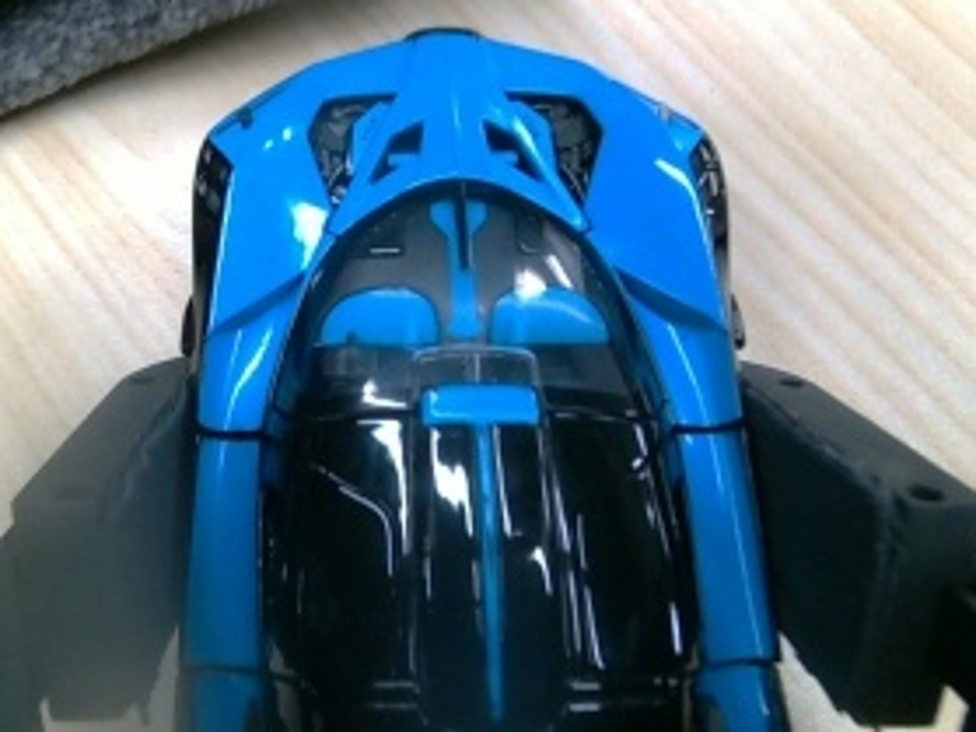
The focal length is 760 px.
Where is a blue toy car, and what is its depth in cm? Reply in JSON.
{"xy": [477, 611], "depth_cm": 6.6}
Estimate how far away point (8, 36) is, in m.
0.122
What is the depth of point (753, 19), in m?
0.134
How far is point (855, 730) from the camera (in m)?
0.086
